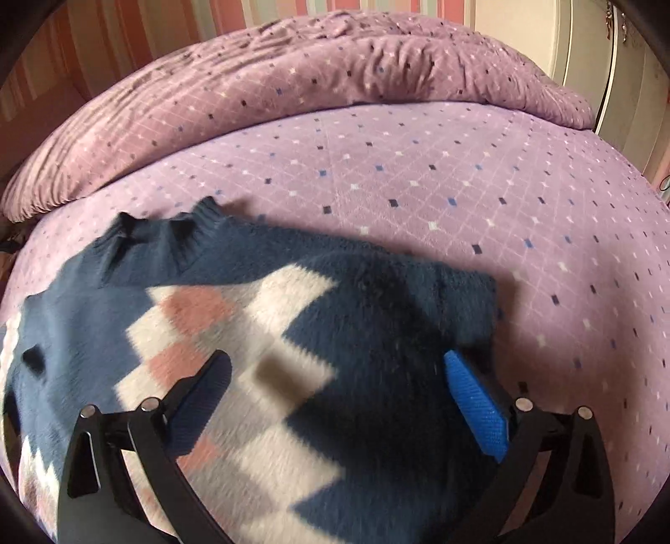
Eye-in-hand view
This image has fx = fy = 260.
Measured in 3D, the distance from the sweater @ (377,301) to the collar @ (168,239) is 0.168 m.
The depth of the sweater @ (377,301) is 0.117 m.
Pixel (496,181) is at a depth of 0.203 m.
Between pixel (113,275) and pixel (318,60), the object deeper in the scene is pixel (318,60).
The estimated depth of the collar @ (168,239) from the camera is 0.173 m.
